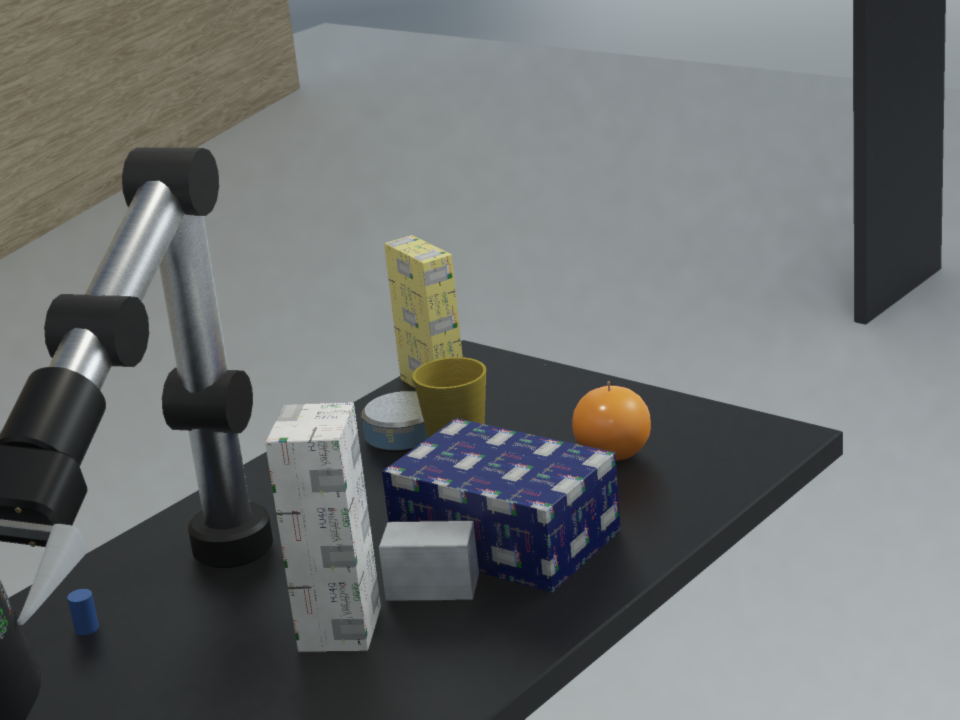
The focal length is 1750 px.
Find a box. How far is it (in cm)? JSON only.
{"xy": [511, 498], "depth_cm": 156.4}
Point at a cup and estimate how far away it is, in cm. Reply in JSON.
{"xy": [450, 391], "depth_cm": 176.7}
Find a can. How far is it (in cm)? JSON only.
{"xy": [394, 422], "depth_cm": 184.4}
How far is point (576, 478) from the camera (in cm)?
158.8
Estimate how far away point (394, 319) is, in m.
1.995
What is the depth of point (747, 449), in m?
1.791
